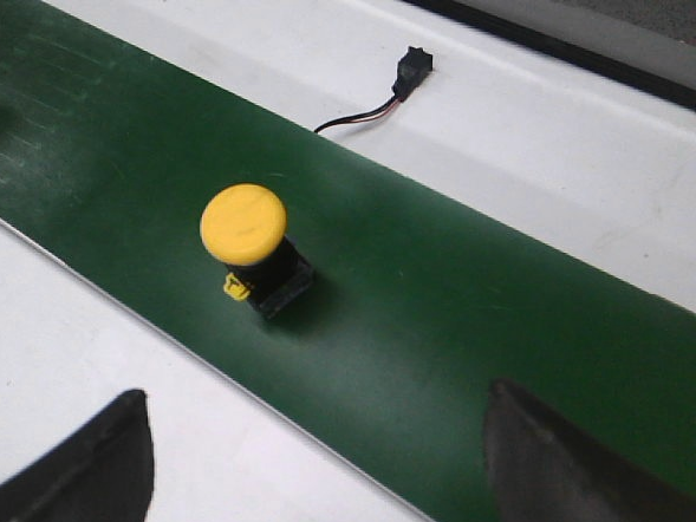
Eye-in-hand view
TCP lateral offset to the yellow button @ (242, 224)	Left: 3.5 centimetres
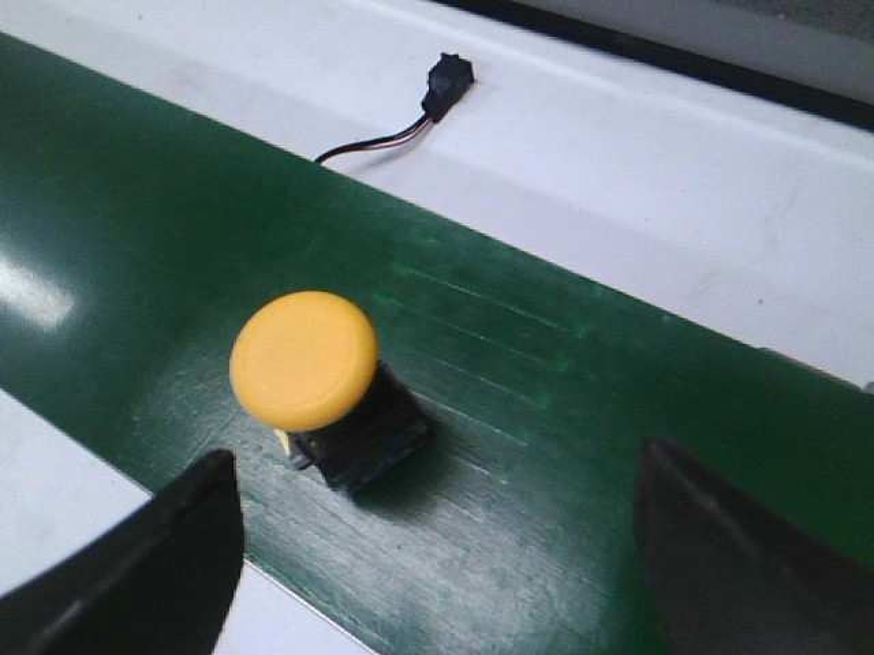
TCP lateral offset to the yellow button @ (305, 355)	Left: 3.6 centimetres
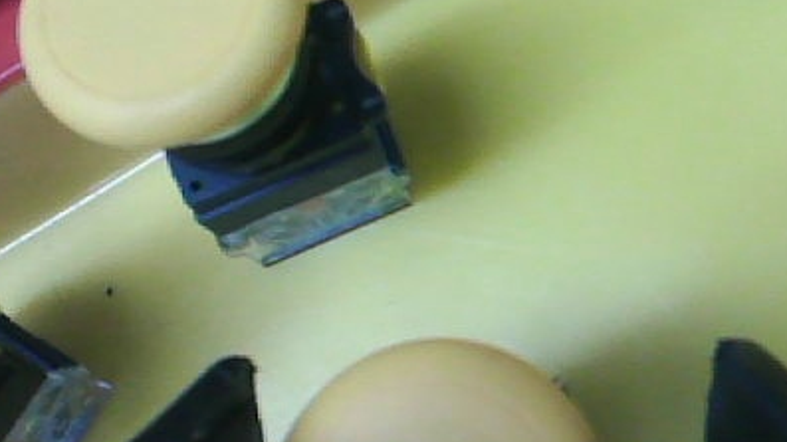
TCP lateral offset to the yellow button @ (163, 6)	Left: 4.4 centimetres
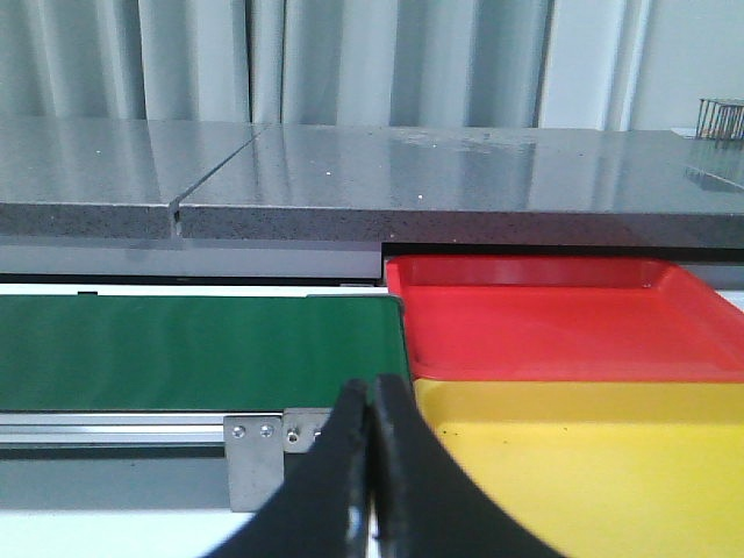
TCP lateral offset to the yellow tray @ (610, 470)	Right: 15.4 centimetres
